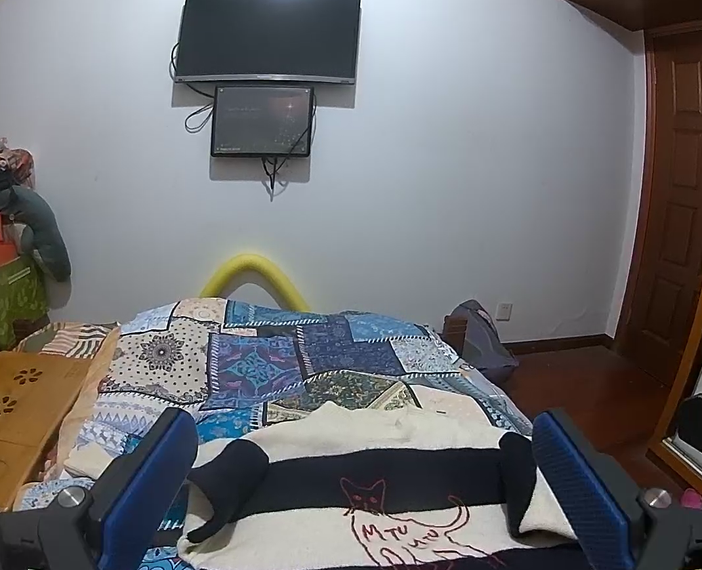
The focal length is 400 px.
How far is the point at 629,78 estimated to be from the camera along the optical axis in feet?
5.831

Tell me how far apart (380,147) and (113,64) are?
1.256m

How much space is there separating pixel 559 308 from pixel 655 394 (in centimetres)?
76.7

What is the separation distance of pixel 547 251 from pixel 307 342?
5.226ft

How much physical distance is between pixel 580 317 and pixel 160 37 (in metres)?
2.665

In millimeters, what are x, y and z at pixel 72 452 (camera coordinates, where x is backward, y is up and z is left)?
(-477, -256, 438)

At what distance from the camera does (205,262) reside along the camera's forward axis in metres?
1.649

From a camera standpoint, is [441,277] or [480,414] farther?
[441,277]

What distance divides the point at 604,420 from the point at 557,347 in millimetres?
760

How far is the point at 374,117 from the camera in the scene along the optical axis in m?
1.618

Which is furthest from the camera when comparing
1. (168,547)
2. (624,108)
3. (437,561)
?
(624,108)

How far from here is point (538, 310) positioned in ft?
6.806

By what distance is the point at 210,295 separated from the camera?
65.70 inches

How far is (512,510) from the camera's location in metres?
0.371

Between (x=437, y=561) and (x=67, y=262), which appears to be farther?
(x=67, y=262)

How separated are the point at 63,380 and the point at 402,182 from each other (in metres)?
1.484

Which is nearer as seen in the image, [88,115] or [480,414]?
[480,414]

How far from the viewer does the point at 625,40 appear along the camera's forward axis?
1.703m

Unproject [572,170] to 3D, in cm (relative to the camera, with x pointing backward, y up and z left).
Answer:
(-186.9, 62.3, -118.0)

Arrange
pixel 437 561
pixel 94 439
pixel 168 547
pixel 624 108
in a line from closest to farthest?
1. pixel 437 561
2. pixel 168 547
3. pixel 94 439
4. pixel 624 108

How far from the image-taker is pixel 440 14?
1.525 meters

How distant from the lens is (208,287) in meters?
1.659

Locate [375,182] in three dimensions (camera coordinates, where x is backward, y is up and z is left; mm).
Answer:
(-1699, 445, -104)
